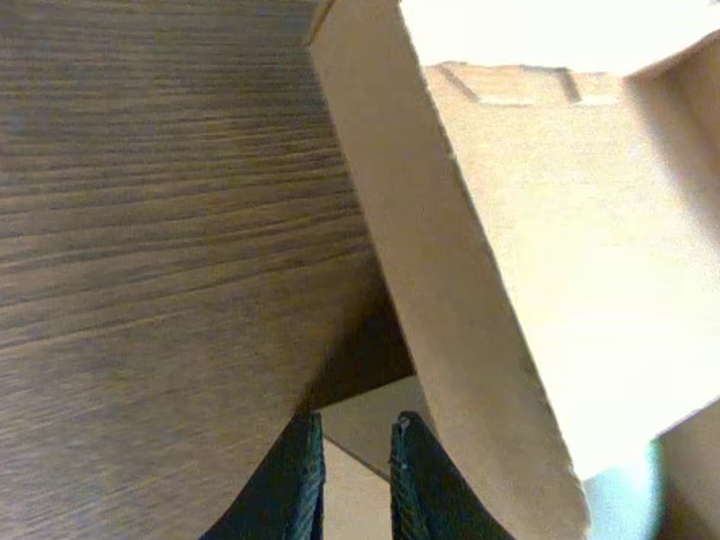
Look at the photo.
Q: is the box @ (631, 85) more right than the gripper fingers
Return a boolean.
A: true
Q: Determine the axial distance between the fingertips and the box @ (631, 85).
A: Still 0.160 m.
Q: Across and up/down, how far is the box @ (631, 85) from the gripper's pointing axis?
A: It's 0.114 m right and 0.036 m up in the gripper's frame.
